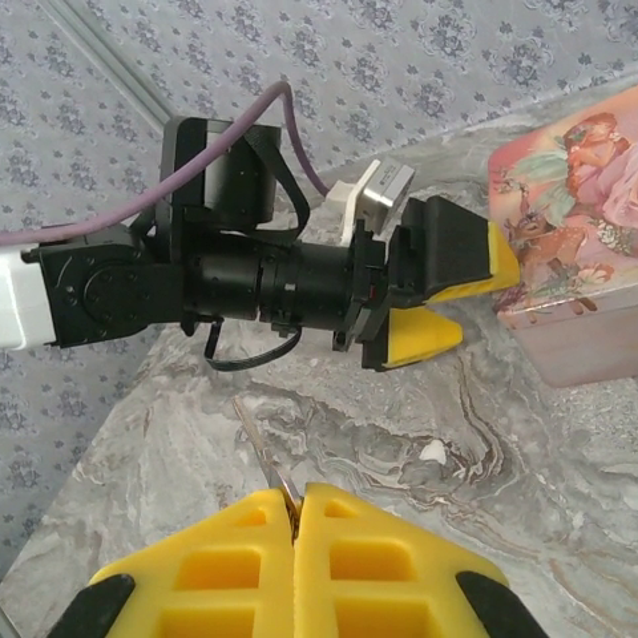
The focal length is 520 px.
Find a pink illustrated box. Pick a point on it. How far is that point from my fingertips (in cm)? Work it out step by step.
Where the fingertips would meet: pixel (293, 515), depth ≈ 9.4 cm
Pink illustrated box: pixel (600, 196), depth ≈ 30.4 cm
Ahead = object depth - fingertip depth = 30.4 - 9.4 = 21.0 cm
Right of the fingertips ≈ 18.3 cm
Down from the fingertips ≈ -10.8 cm
Straight-line distance = sqrt(ahead^2 + right^2 + down^2) = sqrt(21.0^2 + 18.3^2 + (-10.8)^2) = 29.9 cm
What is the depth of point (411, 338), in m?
0.324
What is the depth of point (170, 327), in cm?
78.7
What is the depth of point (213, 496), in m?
0.496
